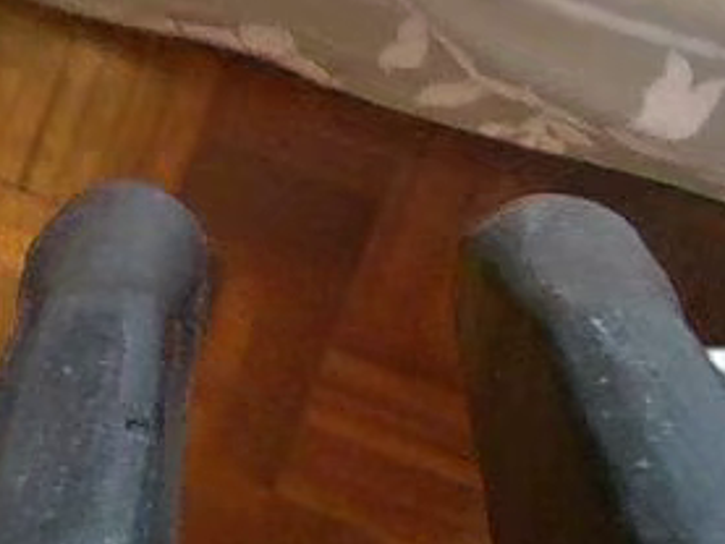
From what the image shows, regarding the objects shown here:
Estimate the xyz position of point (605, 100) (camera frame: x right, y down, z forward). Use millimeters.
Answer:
(76, -54, 339)

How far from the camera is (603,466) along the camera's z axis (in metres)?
0.07

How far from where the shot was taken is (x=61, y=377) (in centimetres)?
6.6

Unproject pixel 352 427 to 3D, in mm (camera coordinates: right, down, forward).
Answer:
(-9, 100, 694)

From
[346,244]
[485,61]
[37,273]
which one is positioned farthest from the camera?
[346,244]

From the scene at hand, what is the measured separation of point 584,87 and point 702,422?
0.28 m

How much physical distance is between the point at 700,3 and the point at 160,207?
218 mm

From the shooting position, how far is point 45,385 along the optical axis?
65mm

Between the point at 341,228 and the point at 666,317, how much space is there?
59.5 cm

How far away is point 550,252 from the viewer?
0.09 meters

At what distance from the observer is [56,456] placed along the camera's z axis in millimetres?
61

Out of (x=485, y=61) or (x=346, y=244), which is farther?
(x=346, y=244)

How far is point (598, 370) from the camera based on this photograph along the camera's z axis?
0.07m

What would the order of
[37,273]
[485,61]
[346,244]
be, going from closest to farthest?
[37,273] < [485,61] < [346,244]

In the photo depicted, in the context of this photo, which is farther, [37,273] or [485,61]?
[485,61]

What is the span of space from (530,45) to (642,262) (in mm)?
235

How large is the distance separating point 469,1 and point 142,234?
226mm

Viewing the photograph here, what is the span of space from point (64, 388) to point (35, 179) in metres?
0.65

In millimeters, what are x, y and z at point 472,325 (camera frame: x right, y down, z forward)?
(10, 5, 100)

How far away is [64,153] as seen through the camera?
0.68 metres

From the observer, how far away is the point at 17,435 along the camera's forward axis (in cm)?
6.2

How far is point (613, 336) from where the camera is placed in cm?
7.5
